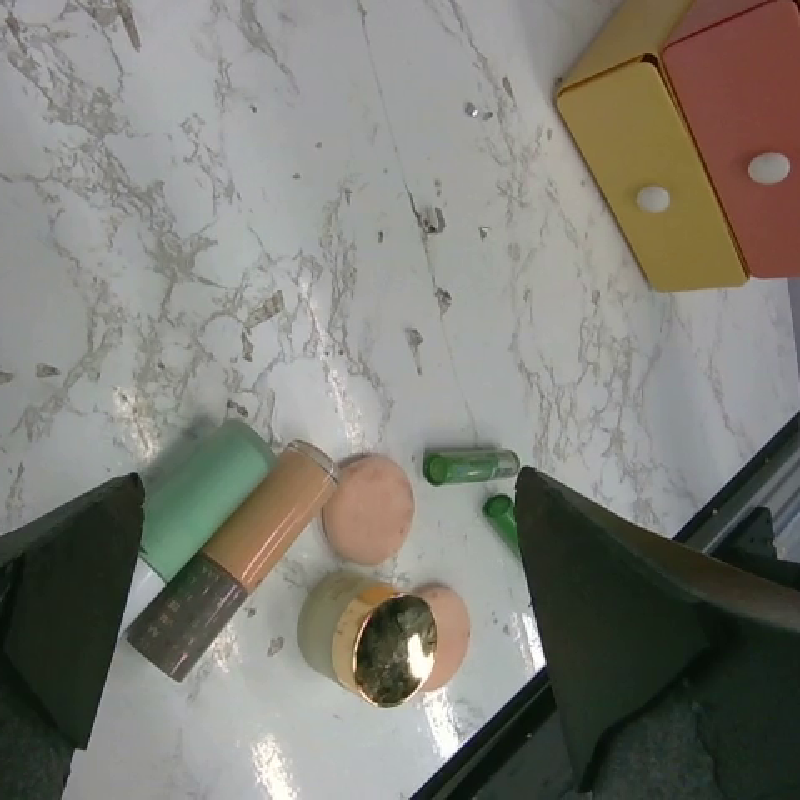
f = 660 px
**In the camera image, if the gripper moves a little to the left, is it moving away from or toward the mint-green tube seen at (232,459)?**
Toward.

**When the white knob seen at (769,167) and the mint-green tube are slid together sideways, which edge of the mint-green tube makes contact, left or right?**
Right.

**Which of the mint-green tube or the white knob sits with a smaller gap to the image's lower border?**
The mint-green tube.

**If I crop the image to keep only what lies right of the gripper, will the white knob still be in the crop?**
Yes.

